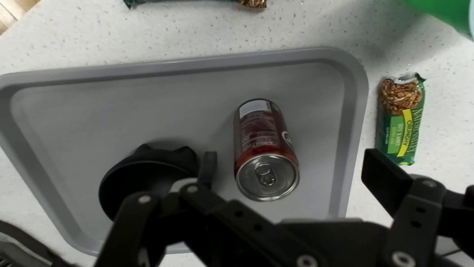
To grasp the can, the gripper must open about 53mm.
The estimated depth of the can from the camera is 223mm.
